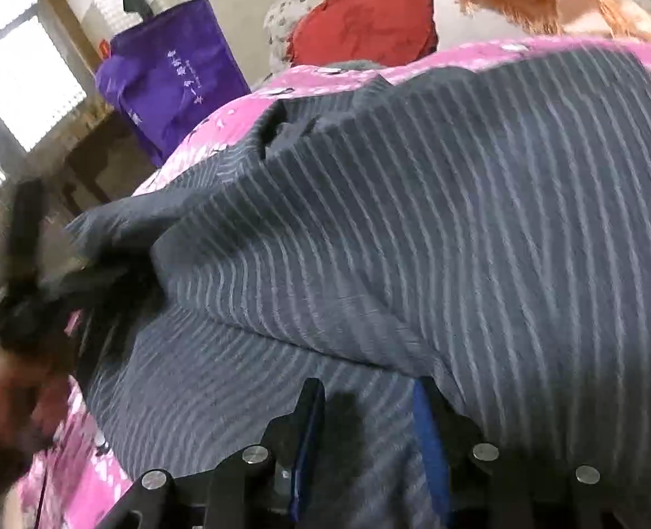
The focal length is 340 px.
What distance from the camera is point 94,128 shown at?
4.439 feet

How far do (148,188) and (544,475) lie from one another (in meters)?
0.504

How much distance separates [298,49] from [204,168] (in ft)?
2.063

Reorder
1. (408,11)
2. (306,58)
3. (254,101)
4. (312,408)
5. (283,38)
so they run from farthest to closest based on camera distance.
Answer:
1. (283,38)
2. (306,58)
3. (408,11)
4. (254,101)
5. (312,408)

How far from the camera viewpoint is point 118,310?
0.772 feet

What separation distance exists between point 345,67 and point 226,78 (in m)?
0.294

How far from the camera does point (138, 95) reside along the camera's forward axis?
1.905 feet

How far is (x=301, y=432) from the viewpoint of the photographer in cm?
8.4

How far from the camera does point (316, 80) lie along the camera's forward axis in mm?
434

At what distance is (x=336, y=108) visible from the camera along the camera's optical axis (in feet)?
0.815

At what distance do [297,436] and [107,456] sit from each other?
231 mm

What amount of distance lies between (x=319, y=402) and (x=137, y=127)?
2.566ft

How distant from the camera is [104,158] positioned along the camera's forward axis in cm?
144.2

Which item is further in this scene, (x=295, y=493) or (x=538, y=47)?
(x=538, y=47)

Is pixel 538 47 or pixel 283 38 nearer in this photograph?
pixel 538 47

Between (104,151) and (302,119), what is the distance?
169.6 centimetres

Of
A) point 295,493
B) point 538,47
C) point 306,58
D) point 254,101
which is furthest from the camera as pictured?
point 306,58

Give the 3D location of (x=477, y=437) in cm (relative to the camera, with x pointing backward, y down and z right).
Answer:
(-7.4, 4.4, 3.9)

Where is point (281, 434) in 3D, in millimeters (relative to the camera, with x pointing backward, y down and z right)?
(-84, 45, -13)

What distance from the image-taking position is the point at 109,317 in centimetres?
23.6

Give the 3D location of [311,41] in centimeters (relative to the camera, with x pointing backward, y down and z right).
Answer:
(-70.5, -54.4, -4.8)

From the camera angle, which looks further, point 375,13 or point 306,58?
point 306,58

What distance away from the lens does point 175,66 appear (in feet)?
1.898
